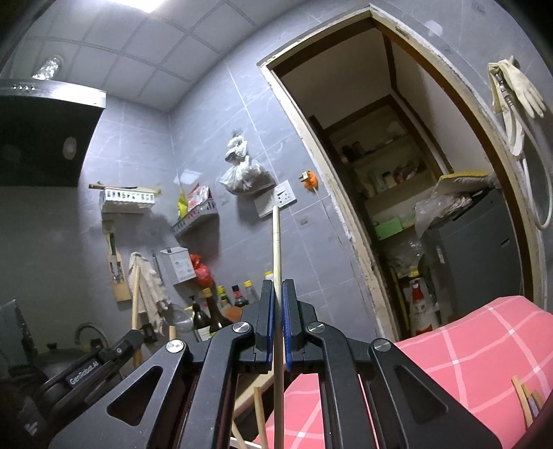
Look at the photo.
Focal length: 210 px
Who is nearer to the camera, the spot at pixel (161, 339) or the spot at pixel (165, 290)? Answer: spot at pixel (161, 339)
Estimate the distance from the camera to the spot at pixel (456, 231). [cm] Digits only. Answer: 74.0
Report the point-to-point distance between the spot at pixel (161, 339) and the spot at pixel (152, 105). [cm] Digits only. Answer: 147.2
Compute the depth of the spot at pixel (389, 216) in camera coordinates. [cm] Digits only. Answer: 174.5
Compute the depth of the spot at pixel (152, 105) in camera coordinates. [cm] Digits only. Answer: 113.9
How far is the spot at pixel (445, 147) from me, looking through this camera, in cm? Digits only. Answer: 114.6
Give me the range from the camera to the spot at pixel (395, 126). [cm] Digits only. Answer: 160.9
